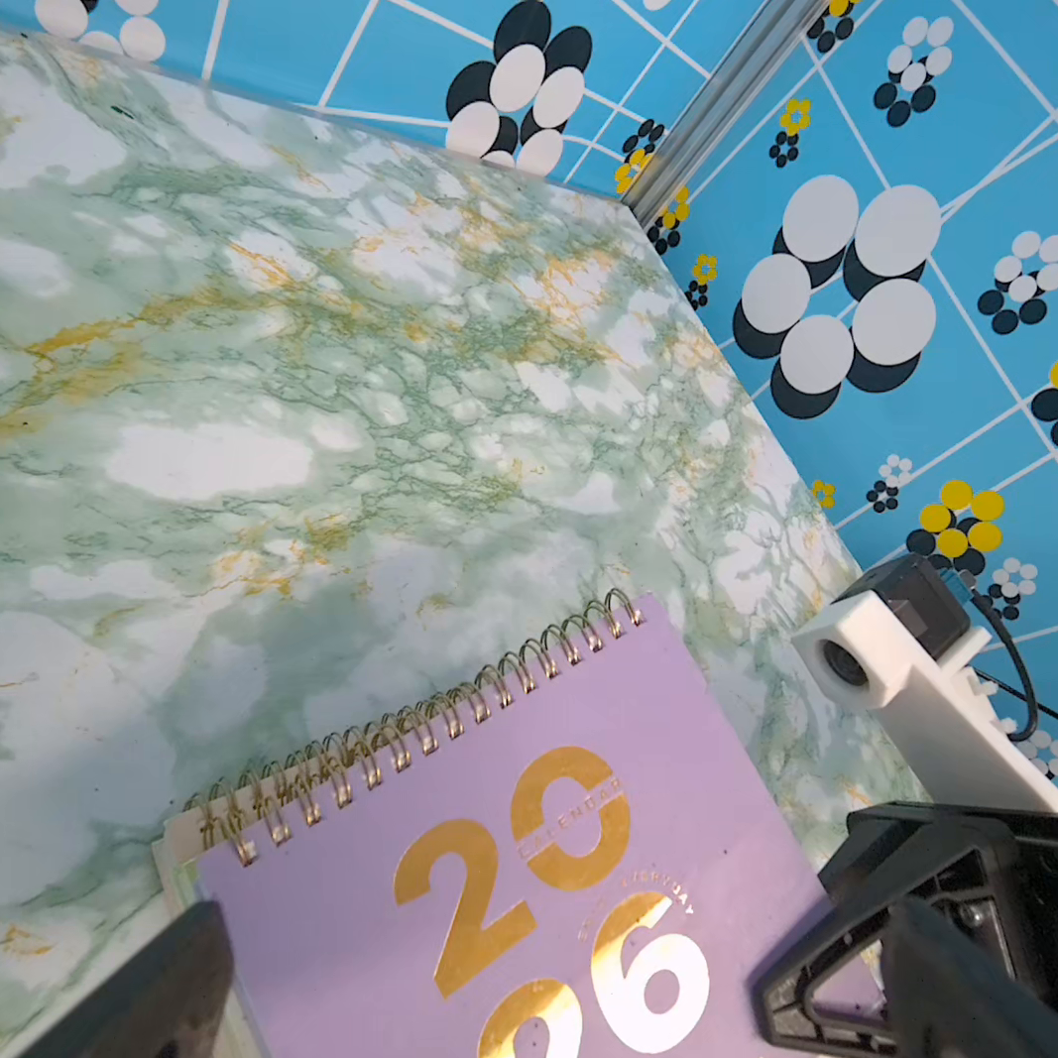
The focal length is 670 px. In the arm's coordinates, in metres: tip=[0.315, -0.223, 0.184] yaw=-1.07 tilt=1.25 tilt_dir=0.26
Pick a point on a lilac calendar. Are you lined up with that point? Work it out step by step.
Lilac calendar: pixel (508, 935)
Where the gripper would land, going straight down: (290, 1025)
Error right in the picture ≈ 0.048 m
Error up in the picture ≈ 0.021 m
Picture right, in the arm's axes = (cos(yaw), sin(yaw)) = (cos(-1.07), sin(-1.07)) = (0.480, -0.877)
Picture up, in the arm's axes = (-sin(yaw), cos(yaw)) = (0.877, 0.480)
Move = error right × picture right + error up × picture up = 0.048 × (0.480, -0.877) + 0.021 × (0.877, 0.480) = (0.041, -0.032) m
Target = tip + move = (0.315, -0.223) + (0.041, -0.032) = (0.356, -0.255) m
Distance to move = √(0.041² + (-0.032)²) = 0.052 m
Lined up (within 0.02 m)? 0.052 ≥ 0.02, so no
